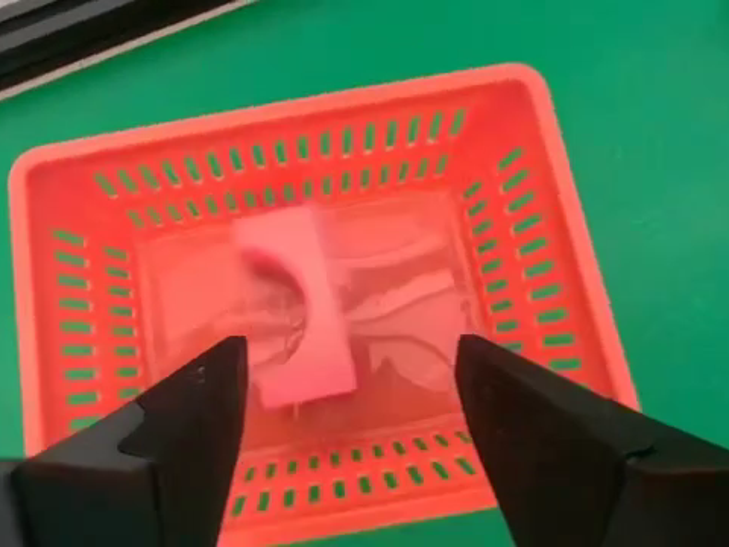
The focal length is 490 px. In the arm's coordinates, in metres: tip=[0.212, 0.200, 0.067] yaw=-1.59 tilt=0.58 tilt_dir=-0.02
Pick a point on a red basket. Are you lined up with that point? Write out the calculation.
Red basket: at (59, 289)
Where the gripper would land: (340, 371)
Gap right in the image ≈ -0.083 m
Gap up in the image ≈ 0.024 m
Image right, in the arm's axes = (cos(yaw), sin(yaw)) = (cos(-1.59), sin(-1.59)) = (-0.019, -1.000)
Image up, in the arm's axes = (-sin(yaw), cos(yaw)) = (1.000, -0.019)
Move = gap right · image right + gap up · image up = -0.083 · (-0.019, -1.000) + 0.024 · (1.000, -0.019) = (0.026, 0.083) m
New position = tip + move = (0.212, 0.200) + (0.026, 0.083) = (0.238, 0.283) m
Length of the move = √(0.026² + 0.083²) = 0.087 m
Lined up (within 0.02 m)? 0.087 ≥ 0.02, so no
